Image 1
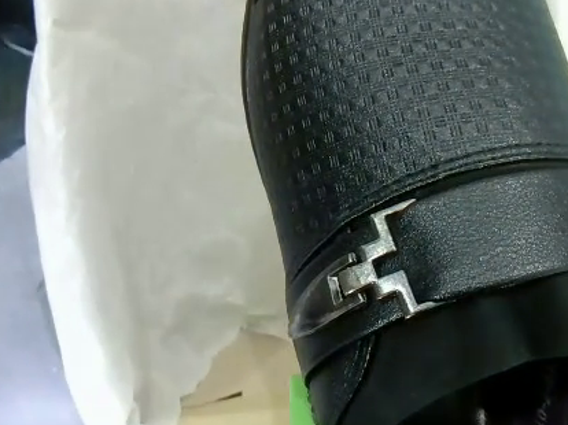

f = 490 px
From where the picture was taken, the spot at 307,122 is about 0.107 metres away.
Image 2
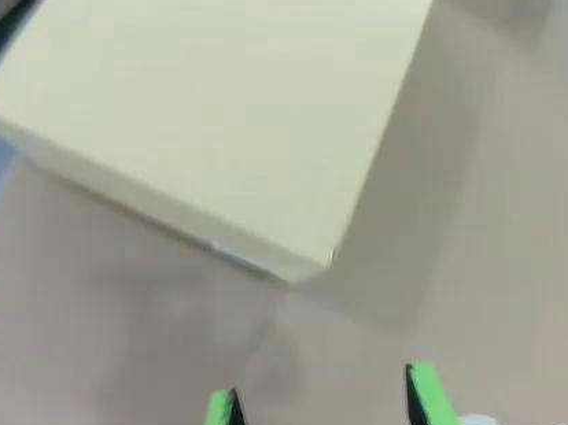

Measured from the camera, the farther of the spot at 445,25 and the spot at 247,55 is the spot at 445,25.
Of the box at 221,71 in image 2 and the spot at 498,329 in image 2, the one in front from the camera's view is the box at 221,71 in image 2.
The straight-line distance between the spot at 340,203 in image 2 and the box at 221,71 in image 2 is 0.098 metres.
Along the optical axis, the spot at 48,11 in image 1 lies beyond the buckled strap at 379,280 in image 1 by 0.078 metres.
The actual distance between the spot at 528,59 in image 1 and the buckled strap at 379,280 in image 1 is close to 0.060 metres.
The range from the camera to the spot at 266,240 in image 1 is 0.317 metres.
